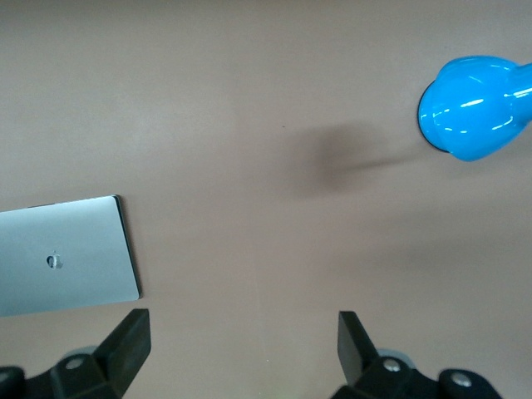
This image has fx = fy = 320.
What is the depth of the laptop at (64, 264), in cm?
64.3
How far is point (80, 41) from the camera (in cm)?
56.9
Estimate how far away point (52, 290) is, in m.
0.635
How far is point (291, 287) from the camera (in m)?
0.625
